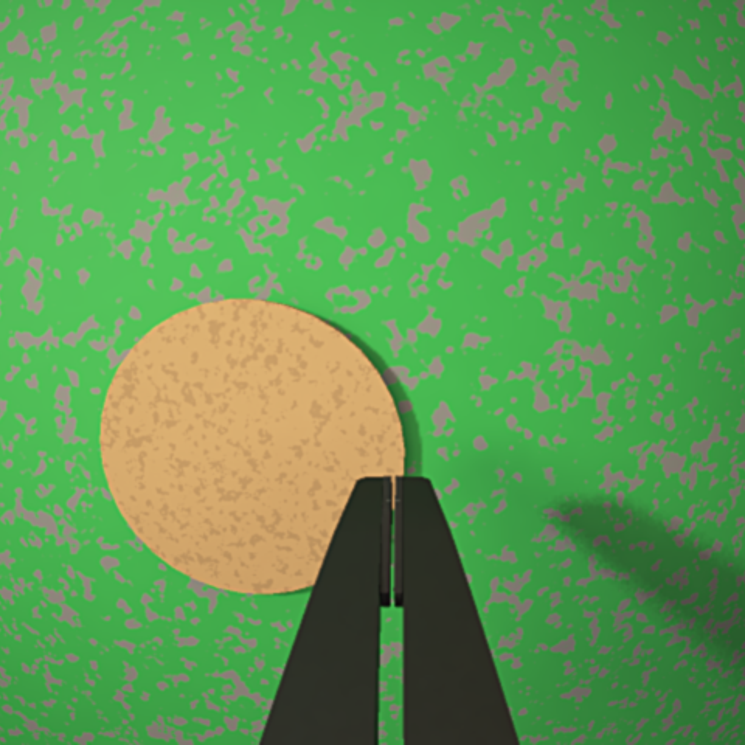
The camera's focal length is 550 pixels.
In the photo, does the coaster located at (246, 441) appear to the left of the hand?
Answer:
Yes.
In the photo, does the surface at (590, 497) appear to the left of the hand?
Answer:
No.
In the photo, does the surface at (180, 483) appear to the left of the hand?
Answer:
Yes.
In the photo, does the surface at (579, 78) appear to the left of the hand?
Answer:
No.
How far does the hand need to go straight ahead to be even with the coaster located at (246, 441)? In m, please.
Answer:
0.028
